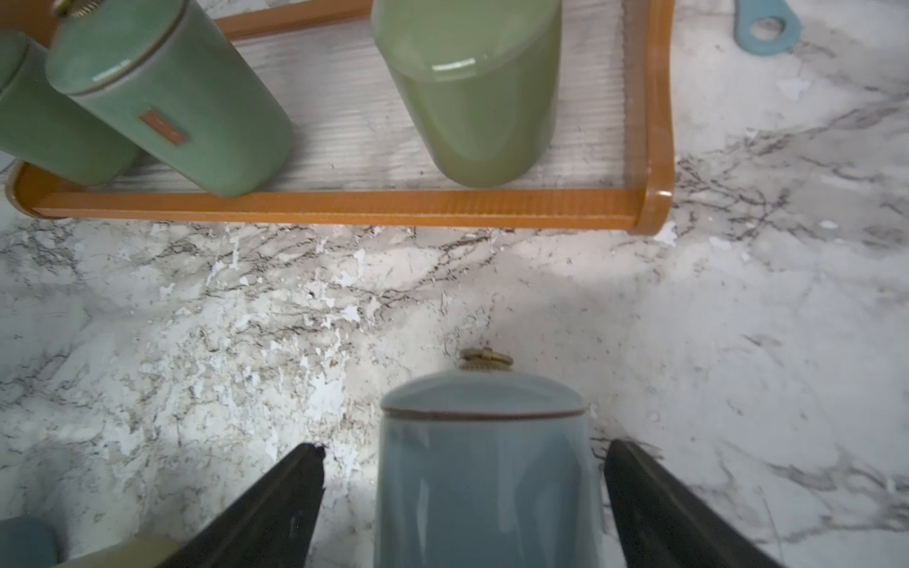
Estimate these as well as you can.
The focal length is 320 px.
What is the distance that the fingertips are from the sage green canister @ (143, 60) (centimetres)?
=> around 21.4cm
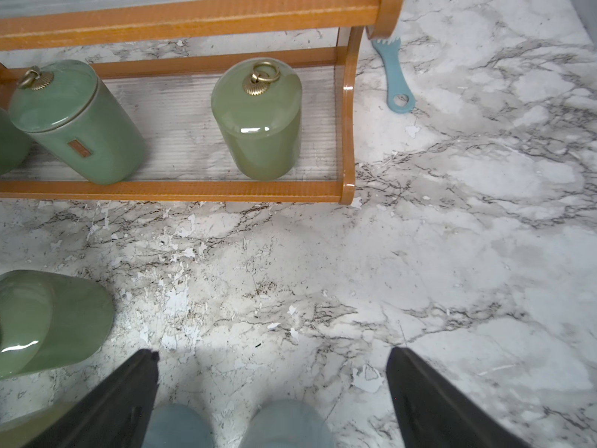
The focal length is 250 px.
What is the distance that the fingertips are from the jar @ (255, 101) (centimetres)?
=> around 17.0cm
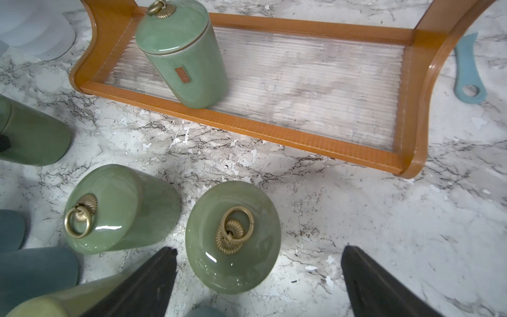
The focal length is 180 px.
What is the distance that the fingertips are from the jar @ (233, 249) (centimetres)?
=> around 2.7cm
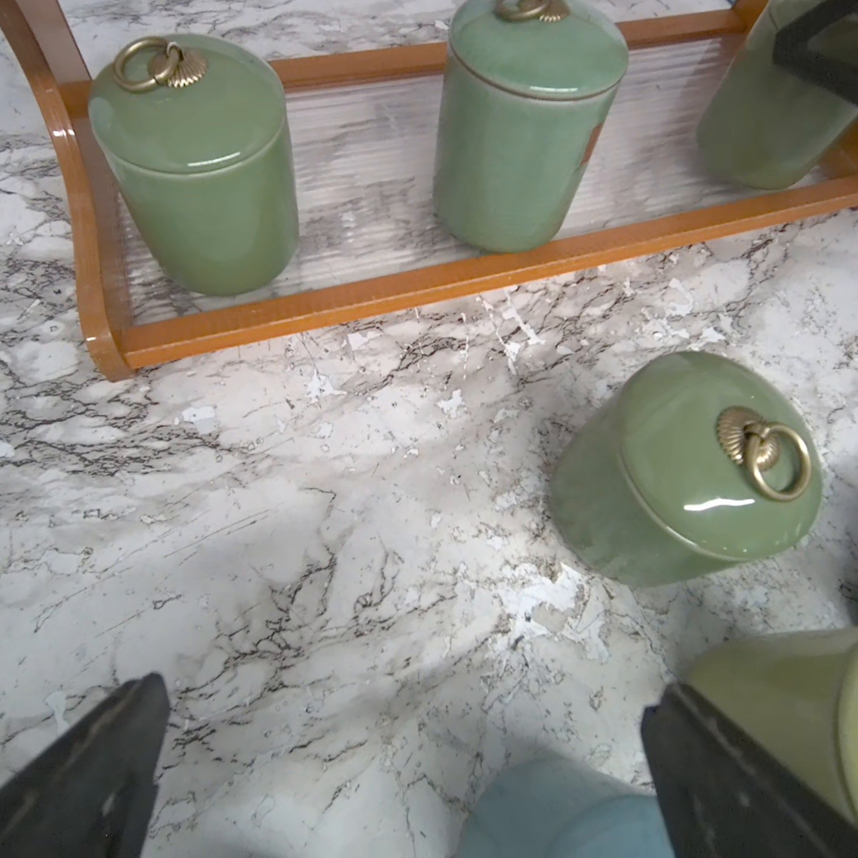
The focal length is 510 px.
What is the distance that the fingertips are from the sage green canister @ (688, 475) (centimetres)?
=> around 12.2cm
